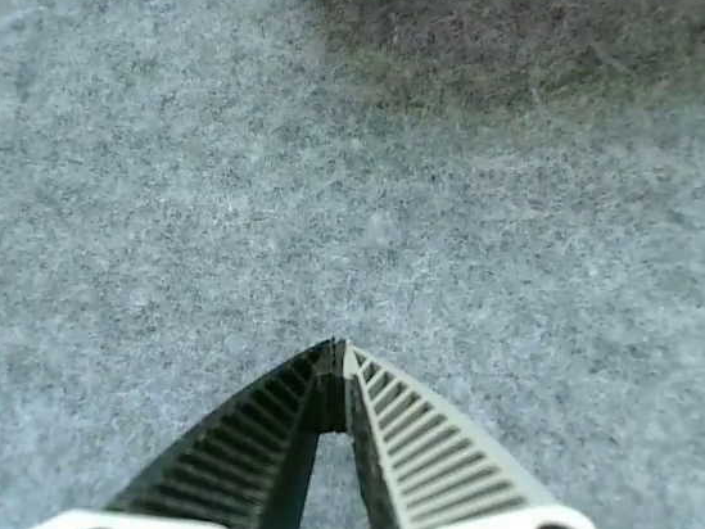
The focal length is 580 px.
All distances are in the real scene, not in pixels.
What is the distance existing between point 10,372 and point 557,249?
0.461ft

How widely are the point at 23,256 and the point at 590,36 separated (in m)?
0.156

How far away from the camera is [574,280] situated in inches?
5.42

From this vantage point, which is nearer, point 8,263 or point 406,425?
point 406,425

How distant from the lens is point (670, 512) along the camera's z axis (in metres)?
0.127

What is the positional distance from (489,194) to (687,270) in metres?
0.049

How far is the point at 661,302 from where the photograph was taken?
0.442ft

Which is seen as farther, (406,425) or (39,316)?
(39,316)

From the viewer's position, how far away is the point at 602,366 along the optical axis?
13.4 centimetres

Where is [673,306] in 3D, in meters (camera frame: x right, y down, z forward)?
(0.075, 0.010, 0.134)

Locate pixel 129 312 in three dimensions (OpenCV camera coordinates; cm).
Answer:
(-5.7, 1.2, 14.9)

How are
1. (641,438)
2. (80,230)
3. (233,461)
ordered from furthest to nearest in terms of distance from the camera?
(80,230) > (641,438) > (233,461)

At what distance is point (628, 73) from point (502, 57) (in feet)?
0.102

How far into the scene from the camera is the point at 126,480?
143mm

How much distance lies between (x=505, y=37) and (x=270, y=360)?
101 millimetres

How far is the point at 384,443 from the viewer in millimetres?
94

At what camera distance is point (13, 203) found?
157 mm

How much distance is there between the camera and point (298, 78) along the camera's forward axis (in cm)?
15.3

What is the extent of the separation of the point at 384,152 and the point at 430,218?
2.1 cm

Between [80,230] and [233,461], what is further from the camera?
[80,230]

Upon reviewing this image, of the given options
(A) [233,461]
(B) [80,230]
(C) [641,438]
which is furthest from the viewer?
(B) [80,230]

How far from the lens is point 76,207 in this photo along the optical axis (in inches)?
6.09

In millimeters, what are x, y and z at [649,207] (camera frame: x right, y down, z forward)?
(71, -14, 138)
